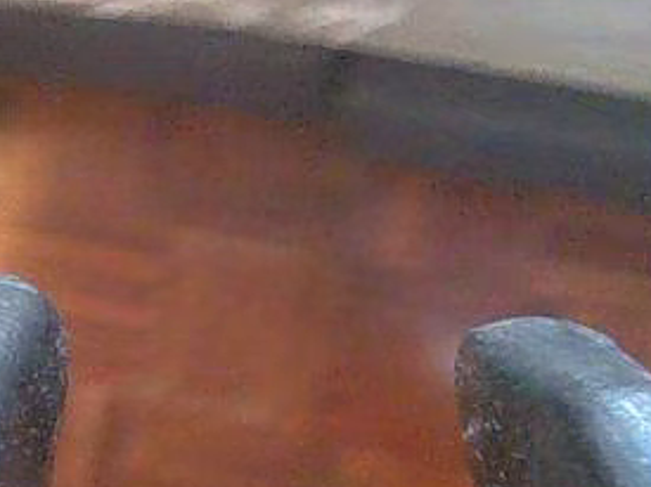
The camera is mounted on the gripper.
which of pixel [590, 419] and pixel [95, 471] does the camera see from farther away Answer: pixel [95, 471]
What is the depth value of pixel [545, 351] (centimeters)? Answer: 8.6 cm
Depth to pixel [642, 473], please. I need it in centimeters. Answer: 6.8 cm
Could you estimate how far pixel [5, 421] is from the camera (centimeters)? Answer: 6.8 cm
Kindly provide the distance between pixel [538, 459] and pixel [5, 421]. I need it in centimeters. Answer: 4.4 cm
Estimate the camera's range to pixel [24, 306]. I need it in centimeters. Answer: 9.0 cm
